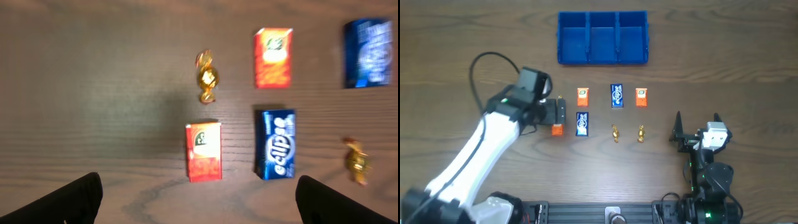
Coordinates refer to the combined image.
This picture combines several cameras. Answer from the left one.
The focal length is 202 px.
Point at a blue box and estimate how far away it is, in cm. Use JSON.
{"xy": [275, 144], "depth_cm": 21.0}
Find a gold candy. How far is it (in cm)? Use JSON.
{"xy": [208, 77], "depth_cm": 21.7}
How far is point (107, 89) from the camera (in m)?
0.21
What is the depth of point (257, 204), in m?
0.24
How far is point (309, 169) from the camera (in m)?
0.25
